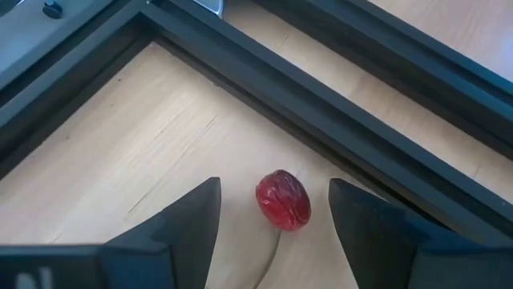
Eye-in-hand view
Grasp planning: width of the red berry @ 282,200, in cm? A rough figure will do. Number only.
2

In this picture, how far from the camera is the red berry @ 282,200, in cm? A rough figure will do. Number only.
11

